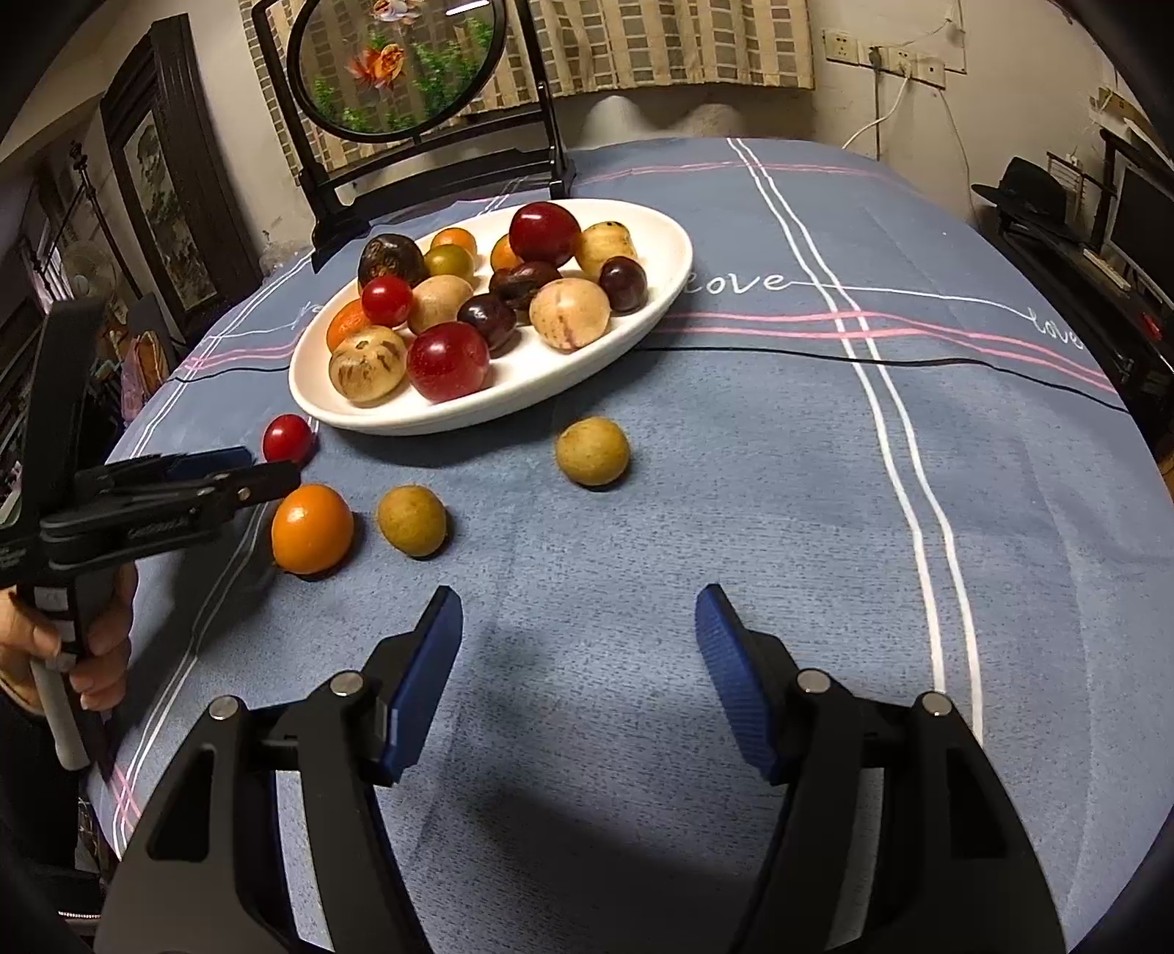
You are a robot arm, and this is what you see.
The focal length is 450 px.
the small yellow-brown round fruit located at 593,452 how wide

27 mm.

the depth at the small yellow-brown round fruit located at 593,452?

158 mm.

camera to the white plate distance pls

166 mm.

